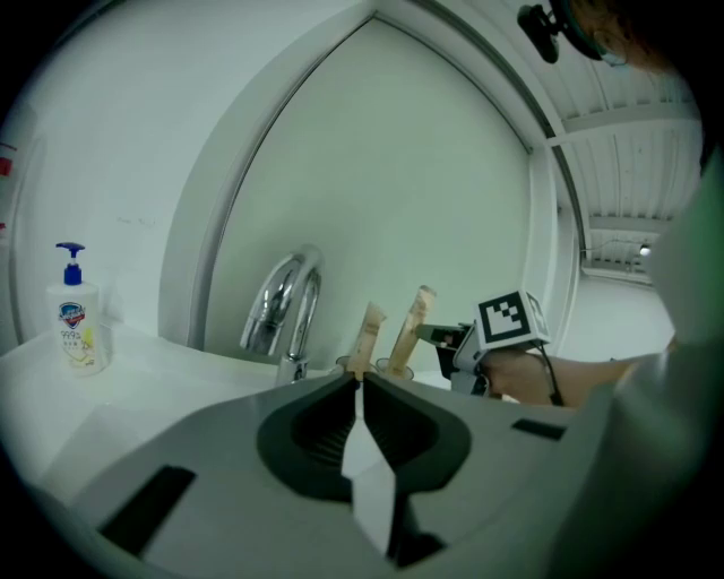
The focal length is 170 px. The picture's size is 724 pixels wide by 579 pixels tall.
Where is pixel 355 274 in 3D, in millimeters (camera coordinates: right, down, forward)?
(-15, -42, 468)

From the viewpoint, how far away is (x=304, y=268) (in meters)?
0.12

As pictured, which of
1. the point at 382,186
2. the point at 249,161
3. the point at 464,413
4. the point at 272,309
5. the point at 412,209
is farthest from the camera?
the point at 412,209

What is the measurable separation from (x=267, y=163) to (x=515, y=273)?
130.7cm

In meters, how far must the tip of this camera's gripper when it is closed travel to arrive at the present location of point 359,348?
0.20

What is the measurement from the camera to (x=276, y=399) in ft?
0.21

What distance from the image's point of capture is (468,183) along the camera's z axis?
1.953 ft

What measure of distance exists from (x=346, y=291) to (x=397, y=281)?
165 mm

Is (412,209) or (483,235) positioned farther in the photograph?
(483,235)

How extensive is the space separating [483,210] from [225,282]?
3.285 feet

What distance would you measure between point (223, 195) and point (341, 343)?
1.599 ft

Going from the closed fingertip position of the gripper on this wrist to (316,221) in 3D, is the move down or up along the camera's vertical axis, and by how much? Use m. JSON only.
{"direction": "up", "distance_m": 0.227}

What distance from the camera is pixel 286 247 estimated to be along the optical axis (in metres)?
0.39

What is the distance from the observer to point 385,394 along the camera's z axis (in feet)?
0.27

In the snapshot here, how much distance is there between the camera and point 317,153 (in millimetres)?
379

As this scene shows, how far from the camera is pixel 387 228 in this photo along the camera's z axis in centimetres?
48.4

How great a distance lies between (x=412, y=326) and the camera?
0.31 metres

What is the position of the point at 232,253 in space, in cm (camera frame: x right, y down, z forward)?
(-30.6, -8.5, 34.6)

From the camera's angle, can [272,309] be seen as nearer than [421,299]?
Yes

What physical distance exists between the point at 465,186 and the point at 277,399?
85.9cm

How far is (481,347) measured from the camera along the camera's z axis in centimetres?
16.4

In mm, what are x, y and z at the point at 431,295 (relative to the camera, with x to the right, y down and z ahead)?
(139, 13, 322)

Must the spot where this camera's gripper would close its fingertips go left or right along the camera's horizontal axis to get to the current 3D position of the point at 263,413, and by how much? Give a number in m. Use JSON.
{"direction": "left", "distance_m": 0.046}

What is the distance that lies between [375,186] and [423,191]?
18.5 cm

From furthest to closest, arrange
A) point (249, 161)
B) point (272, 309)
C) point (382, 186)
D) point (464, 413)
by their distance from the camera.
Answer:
point (382, 186) > point (249, 161) > point (272, 309) > point (464, 413)

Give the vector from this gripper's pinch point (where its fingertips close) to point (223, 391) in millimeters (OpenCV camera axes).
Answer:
(-233, 115, 99)

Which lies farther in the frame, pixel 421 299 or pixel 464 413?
pixel 421 299
